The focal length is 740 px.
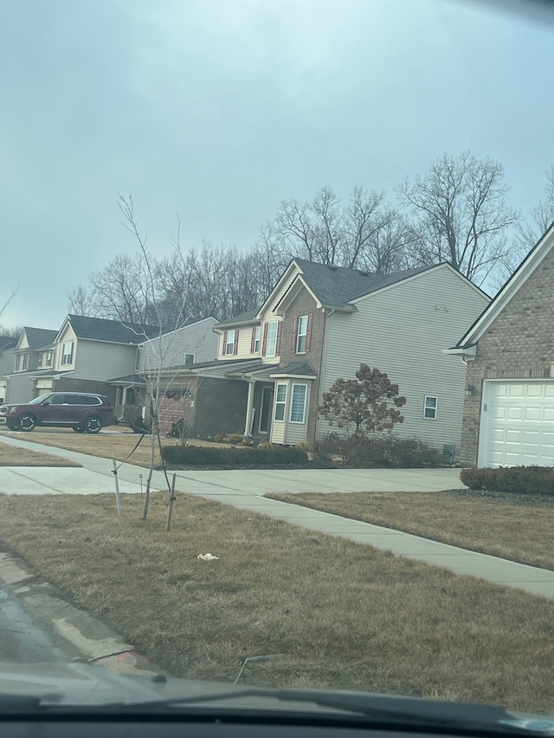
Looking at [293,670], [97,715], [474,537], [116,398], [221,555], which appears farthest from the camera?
[116,398]

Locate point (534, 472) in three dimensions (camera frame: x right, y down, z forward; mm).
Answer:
(5056, 2039, 14609)

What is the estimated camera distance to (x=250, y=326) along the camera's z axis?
1437 inches

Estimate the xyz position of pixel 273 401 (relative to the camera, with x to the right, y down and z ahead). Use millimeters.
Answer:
(-120, 1307, 29562)

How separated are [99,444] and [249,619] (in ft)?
67.6

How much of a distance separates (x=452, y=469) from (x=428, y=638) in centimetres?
1717

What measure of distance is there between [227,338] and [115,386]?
468 inches

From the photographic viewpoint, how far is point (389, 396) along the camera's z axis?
23031mm

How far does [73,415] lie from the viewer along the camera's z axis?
33906 mm

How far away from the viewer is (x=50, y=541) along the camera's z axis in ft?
26.9

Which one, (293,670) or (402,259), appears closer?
(293,670)

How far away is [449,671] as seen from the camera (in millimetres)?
4613

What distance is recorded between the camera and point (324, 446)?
22172 millimetres

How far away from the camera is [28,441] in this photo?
25.0 metres

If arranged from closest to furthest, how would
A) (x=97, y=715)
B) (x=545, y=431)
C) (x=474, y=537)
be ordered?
(x=97, y=715) < (x=474, y=537) < (x=545, y=431)

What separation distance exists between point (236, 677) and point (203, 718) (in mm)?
2004

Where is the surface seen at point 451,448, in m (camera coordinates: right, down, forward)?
(6.73, 3.07, 28.72)

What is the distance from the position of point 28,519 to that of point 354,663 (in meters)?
6.02

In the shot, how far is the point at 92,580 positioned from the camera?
6.66 meters

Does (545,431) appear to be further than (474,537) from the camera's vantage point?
Yes

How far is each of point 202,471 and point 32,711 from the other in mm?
15163

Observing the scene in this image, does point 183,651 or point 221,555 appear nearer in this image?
point 183,651

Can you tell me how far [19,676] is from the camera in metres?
3.10
